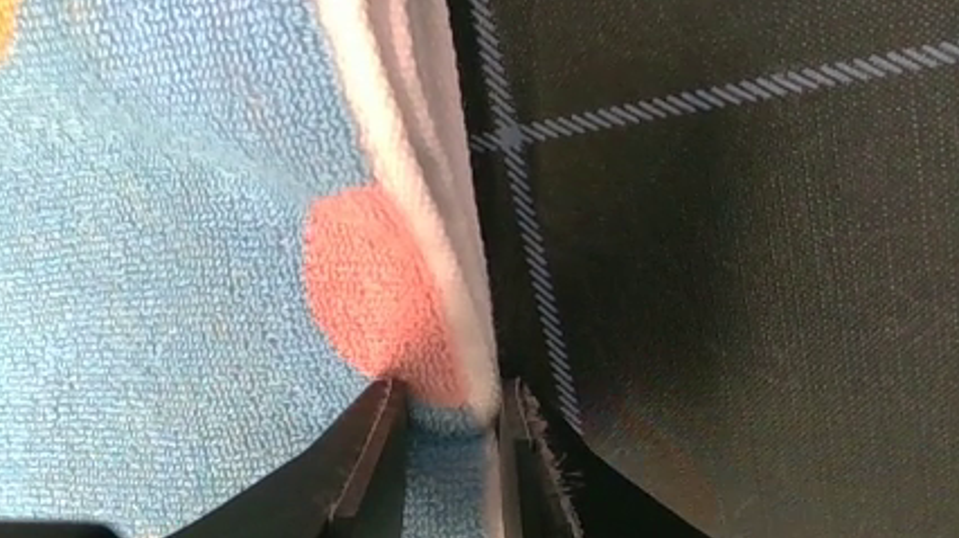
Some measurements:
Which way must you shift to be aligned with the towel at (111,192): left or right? Left, no doubt.
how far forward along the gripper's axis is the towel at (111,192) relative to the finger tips 26 millimetres along the approach axis.
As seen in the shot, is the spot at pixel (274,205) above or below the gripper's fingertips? In the shot, the spot at pixel (274,205) is above the gripper's fingertips.
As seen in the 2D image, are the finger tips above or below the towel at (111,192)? The finger tips appear below the towel at (111,192) in the 2D image.
